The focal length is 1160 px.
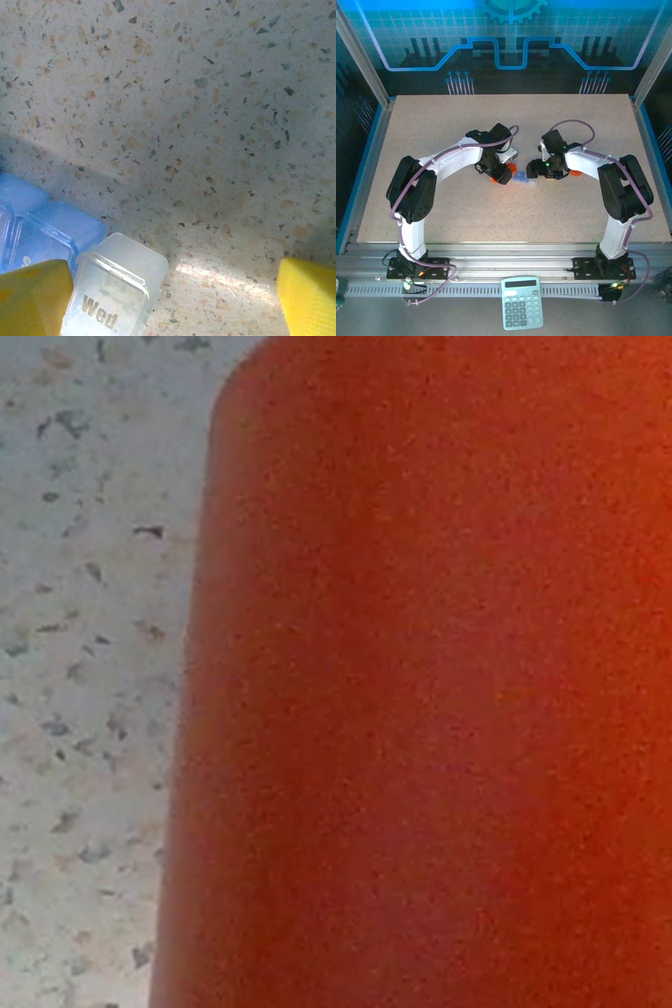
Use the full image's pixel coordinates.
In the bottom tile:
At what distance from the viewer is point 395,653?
0.061 meters

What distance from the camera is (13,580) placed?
0.147 metres

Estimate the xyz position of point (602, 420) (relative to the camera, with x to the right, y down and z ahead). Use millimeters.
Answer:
(15, -14, 62)

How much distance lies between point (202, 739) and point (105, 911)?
0.093 metres

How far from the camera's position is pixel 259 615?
6.7cm

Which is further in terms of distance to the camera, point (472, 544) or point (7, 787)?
point (7, 787)

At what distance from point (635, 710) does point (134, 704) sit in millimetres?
100

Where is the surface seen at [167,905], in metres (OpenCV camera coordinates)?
(-0.010, 0.014, 0.071)

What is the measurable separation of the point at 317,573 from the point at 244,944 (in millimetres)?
20

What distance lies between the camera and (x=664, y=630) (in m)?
0.059

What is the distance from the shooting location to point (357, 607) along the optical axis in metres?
0.063

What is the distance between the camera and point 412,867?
0.058 metres

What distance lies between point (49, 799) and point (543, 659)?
0.348 ft

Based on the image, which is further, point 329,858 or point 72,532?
point 72,532

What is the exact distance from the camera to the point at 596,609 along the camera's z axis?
0.196ft

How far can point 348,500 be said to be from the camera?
6.5 centimetres

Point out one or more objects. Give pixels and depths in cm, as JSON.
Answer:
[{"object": "orange cylindrical bottle", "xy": [552, 731], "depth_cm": 5.8}]
